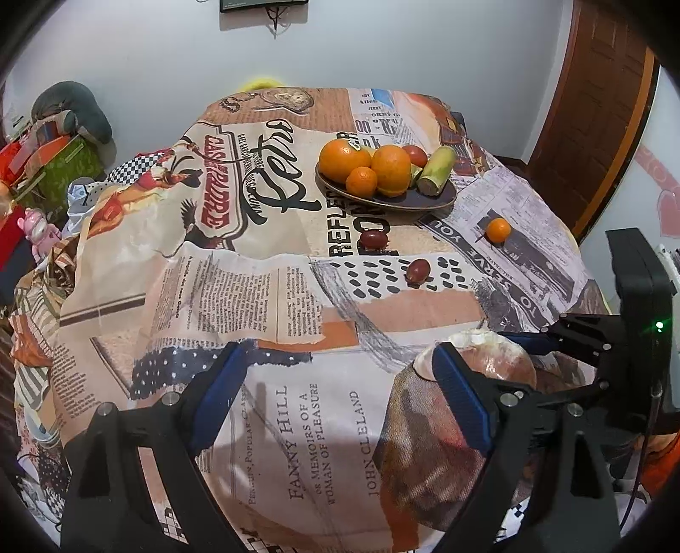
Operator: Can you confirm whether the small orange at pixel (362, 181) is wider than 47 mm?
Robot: no
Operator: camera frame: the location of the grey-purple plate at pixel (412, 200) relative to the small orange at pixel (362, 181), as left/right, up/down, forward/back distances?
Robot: 68 mm to the right; 6 mm down; 48 mm forward
